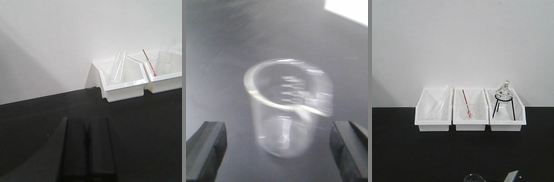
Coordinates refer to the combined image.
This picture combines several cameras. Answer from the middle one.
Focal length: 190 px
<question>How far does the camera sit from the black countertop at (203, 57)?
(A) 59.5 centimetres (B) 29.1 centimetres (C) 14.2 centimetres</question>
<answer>(B)</answer>
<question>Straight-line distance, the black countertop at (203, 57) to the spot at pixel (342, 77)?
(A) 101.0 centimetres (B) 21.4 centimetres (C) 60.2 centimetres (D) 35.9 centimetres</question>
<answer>(B)</answer>
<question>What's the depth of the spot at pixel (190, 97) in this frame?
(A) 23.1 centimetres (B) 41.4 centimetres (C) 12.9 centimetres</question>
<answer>(A)</answer>
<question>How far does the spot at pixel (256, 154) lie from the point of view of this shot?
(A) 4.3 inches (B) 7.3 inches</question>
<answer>(B)</answer>
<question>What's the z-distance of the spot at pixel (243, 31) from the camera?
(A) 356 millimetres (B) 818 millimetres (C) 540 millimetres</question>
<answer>(A)</answer>
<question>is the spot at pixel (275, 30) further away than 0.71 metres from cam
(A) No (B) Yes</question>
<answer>(A)</answer>
